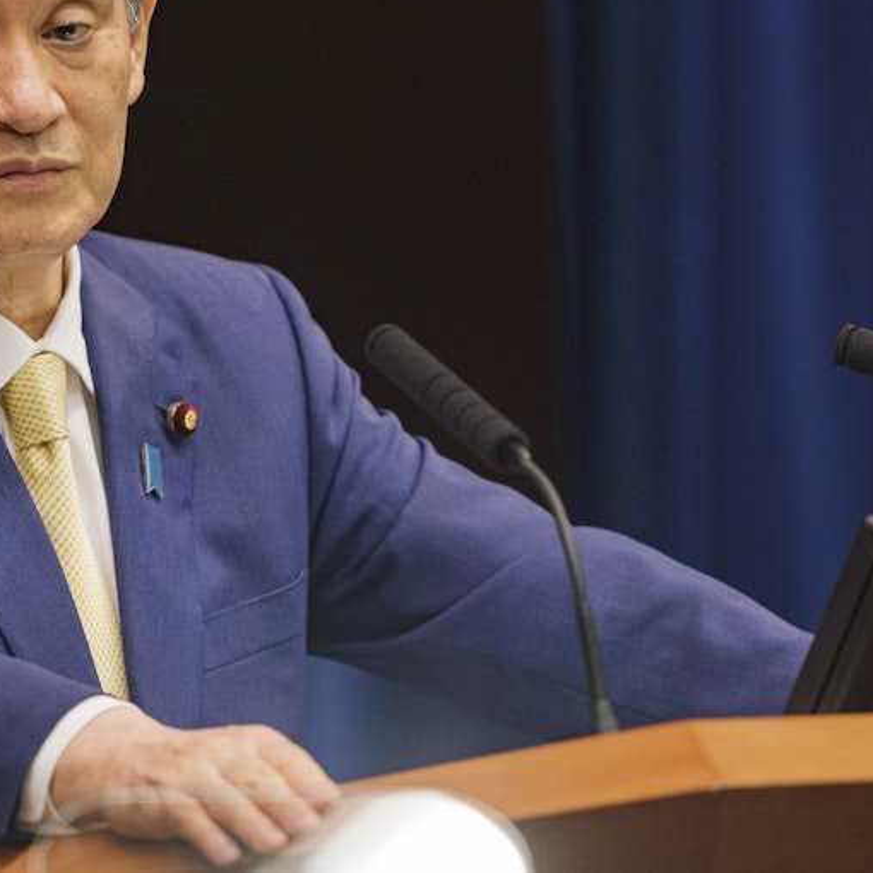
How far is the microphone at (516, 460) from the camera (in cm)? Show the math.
Edges: (375, 328), (617, 731)
True size parallel to the image plane ≈ 22.8 cm
Apparent size = √((617 - 375)² + (731 - 328)²) = 470 px
Focal length ≈ 12990 px
Distance = focal length × true size / apparent size = 12990 × 22.8 / 470 = 630.2 cm
